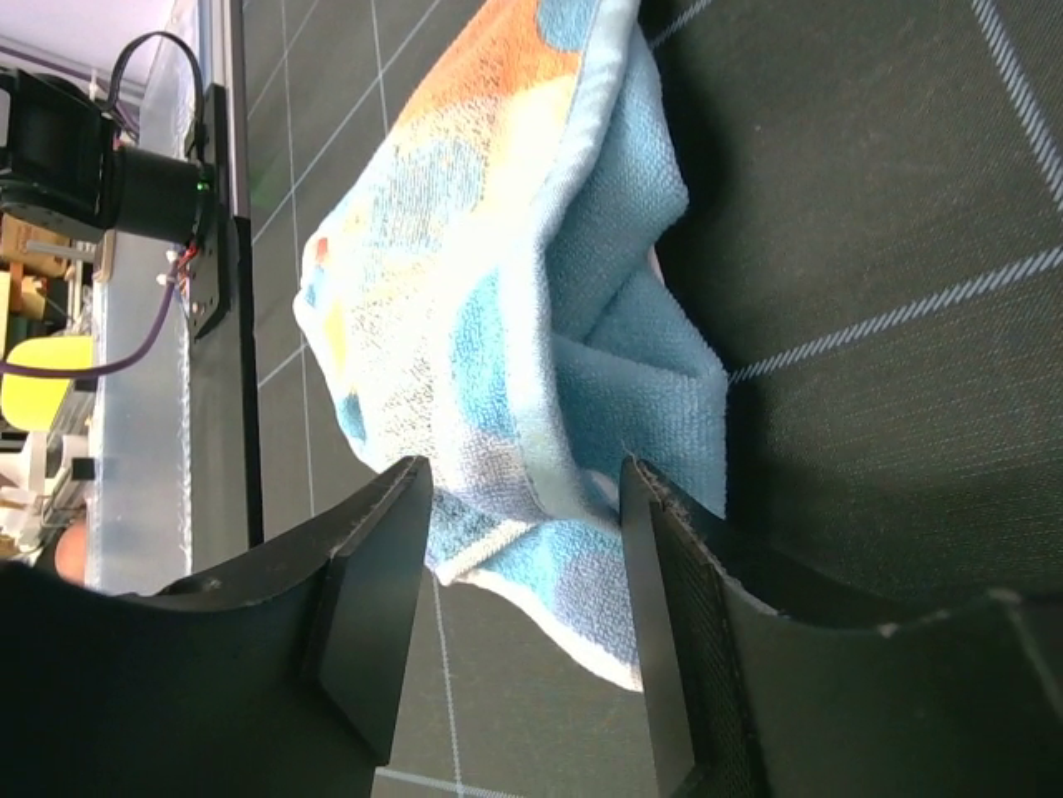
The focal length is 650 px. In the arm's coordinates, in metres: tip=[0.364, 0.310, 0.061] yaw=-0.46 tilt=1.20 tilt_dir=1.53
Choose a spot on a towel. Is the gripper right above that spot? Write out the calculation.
Towel: at (495, 333)
Where the gripper would land: (521, 476)
Gap right in the picture ≈ 0.001 m
Gap up in the picture ≈ 0.032 m
Picture right, in the arm's axes = (cos(yaw), sin(yaw)) = (cos(-0.46), sin(-0.46)) = (0.896, -0.444)
Picture up, in the arm's axes = (-sin(yaw), cos(yaw)) = (0.444, 0.896)
Move = gap right · picture right + gap up · picture up = 0.001 · (0.896, -0.444) + 0.032 · (0.444, 0.896) = (0.015, 0.028) m
New position = tip + move = (0.364, 0.310) + (0.015, 0.028) = (0.379, 0.338) m
Distance to move = √(0.015² + 0.028²) = 0.032 m
Lined up (within 0.02 m)? 0.032 ≥ 0.02, so no
